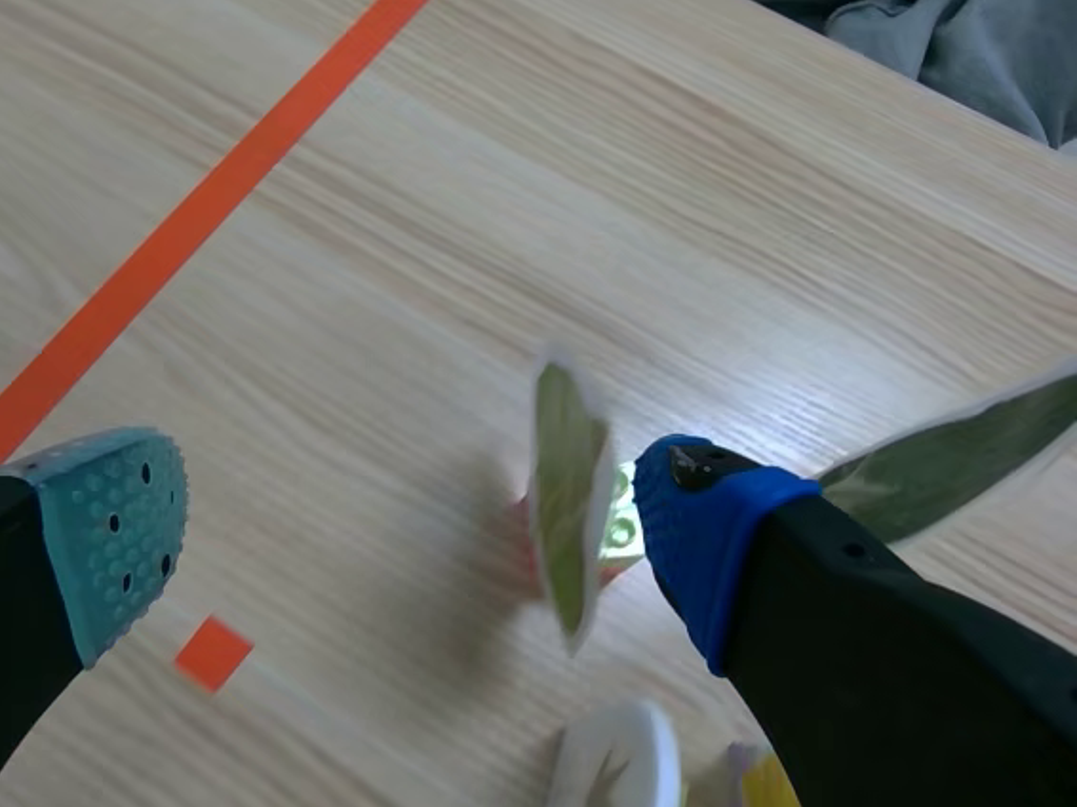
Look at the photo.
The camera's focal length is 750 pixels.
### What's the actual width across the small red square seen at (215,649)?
Roughly 1.8 centimeters.

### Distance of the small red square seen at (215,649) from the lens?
26.5 centimeters from the camera.

